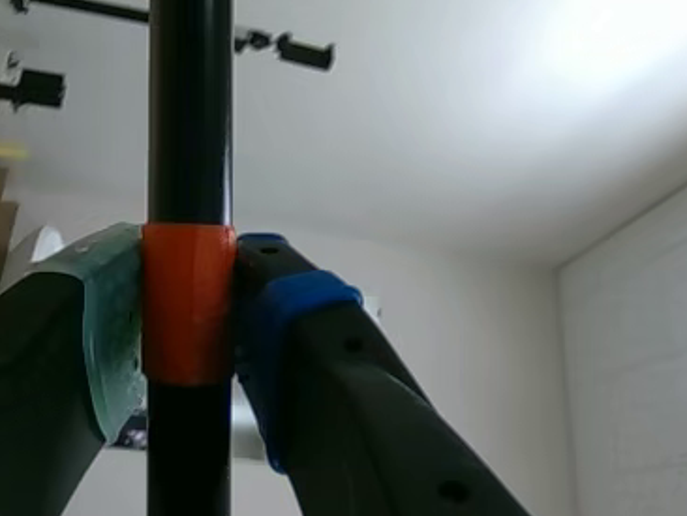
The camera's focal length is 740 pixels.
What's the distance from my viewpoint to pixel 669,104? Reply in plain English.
In this image, the depth of pixel 669,104 is roughly 1.93 m.

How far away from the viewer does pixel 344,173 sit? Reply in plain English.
The z-distance from the camera to pixel 344,173 is 2.29 m.

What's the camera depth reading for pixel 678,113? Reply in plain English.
Pixel 678,113 lies at roughly 1.97 m from the camera.

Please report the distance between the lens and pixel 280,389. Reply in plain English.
Pixel 280,389 lies at roughly 0.10 m from the camera.

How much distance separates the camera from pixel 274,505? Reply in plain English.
Pixel 274,505 lies at roughly 2.35 m from the camera.

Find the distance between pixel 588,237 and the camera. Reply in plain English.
From where the picture was taken, pixel 588,237 is about 2.62 m away.

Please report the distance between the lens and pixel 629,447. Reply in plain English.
Pixel 629,447 appears at a camera distance of 2.37 m.

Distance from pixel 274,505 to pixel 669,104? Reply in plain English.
The real-world distance between pixel 669,104 and pixel 274,505 is approximately 1.62 m.

